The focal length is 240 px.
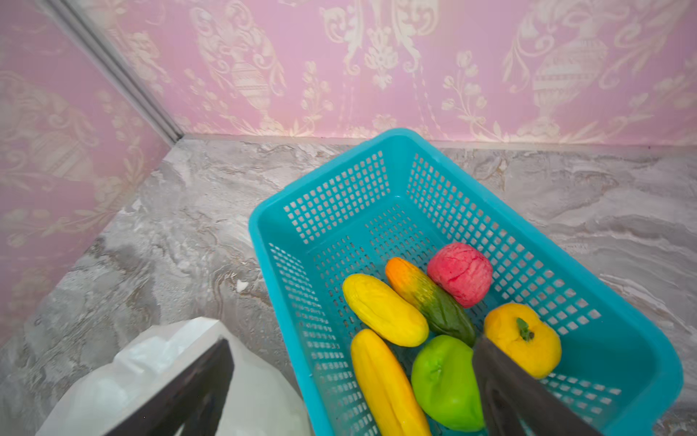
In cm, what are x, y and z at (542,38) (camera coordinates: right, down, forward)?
(26.6, -22.5, 33.8)

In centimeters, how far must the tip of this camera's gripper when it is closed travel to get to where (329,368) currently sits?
18.2

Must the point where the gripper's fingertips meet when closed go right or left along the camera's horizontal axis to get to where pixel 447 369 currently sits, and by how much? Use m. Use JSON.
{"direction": "right", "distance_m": 0.091}

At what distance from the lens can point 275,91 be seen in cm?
51.7

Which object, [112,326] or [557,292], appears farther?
[112,326]

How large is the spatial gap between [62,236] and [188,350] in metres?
0.50

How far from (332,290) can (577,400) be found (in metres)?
0.27

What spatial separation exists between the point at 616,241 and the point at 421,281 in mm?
274

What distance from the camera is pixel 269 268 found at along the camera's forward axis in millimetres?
275

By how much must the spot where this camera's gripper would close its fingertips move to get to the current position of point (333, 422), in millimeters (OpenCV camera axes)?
(-13, 107, 102)

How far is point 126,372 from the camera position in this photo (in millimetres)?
261

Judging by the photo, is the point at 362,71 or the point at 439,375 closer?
the point at 439,375

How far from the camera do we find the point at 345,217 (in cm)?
40.2

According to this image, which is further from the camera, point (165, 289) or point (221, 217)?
point (221, 217)

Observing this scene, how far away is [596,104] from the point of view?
0.38 metres

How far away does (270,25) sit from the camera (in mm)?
415

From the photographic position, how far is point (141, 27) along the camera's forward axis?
0.48m

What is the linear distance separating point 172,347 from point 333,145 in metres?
0.41

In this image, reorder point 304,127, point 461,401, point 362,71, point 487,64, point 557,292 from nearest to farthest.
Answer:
point 461,401 < point 557,292 < point 487,64 < point 362,71 < point 304,127

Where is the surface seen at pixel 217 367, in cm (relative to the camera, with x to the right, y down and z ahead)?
(-4.6, 5.1, 8.5)

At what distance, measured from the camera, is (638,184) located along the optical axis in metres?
0.36

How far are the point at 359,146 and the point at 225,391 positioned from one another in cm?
31.8

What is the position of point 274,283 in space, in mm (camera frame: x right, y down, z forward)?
(-82, 72, 264)

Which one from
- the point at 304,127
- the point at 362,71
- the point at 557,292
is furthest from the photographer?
the point at 304,127

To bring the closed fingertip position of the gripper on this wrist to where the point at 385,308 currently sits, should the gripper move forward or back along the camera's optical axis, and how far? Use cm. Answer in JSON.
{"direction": "forward", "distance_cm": 18.4}

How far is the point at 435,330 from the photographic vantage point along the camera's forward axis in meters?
0.28

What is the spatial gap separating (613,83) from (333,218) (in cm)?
45.4
